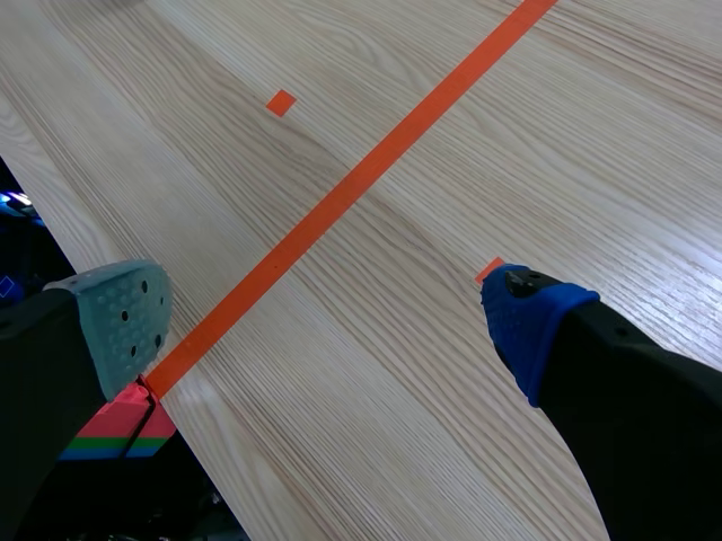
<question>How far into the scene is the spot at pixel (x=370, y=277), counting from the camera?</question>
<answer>It's roughly 11.2 inches from the lens.</answer>
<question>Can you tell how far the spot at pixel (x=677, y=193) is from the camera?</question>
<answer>Roughly 9.9 inches.</answer>
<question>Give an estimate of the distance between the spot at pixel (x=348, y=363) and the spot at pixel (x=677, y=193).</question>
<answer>Looks like 8.5 inches.</answer>
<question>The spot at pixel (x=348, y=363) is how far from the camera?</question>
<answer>Its depth is about 10.6 inches.</answer>
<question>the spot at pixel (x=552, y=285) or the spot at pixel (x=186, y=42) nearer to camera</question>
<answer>That would be the spot at pixel (x=552, y=285).</answer>
